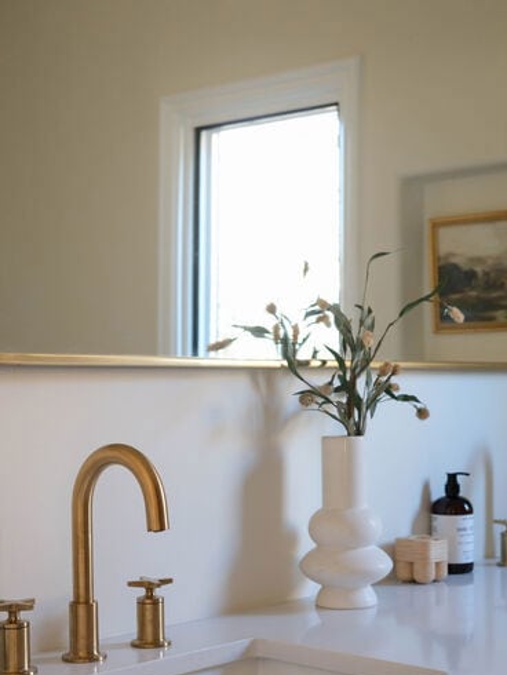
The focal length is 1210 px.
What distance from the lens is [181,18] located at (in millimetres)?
1728

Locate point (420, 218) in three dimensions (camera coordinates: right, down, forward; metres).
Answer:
(0.30, -0.21, 2.18)

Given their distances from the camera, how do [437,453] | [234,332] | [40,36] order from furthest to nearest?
[437,453], [234,332], [40,36]

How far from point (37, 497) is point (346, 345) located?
0.63 metres

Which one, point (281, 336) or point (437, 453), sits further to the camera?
point (437, 453)

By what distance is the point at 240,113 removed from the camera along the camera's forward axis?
1.81 meters

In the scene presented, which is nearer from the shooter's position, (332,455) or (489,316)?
(332,455)

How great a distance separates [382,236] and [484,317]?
1.20 feet

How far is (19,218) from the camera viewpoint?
1486mm

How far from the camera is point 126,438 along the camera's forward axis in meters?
1.64

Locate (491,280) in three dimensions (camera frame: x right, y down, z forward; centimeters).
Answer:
(47, -11, 236)

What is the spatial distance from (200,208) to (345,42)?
47 cm

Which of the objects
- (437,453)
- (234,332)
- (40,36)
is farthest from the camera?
(437,453)

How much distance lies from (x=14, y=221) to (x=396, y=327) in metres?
0.84

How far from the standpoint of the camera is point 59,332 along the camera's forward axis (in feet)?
5.04

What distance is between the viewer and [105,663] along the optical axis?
146 centimetres

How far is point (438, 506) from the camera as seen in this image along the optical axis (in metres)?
2.14

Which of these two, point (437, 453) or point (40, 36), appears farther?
point (437, 453)

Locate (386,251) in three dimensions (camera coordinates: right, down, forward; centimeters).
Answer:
(23, -15, 208)

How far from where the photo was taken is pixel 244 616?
1760 millimetres

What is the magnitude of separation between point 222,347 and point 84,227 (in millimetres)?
307

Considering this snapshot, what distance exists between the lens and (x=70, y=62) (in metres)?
1.56

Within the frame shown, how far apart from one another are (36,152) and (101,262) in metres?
0.17
